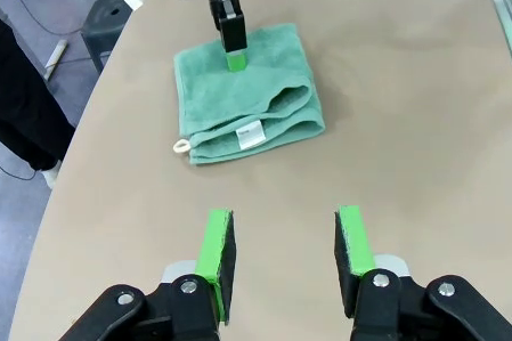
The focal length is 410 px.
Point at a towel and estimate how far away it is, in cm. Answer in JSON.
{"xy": [253, 84], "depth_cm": 49.4}
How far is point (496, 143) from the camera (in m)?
0.44
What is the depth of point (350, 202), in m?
0.42
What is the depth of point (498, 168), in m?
0.42
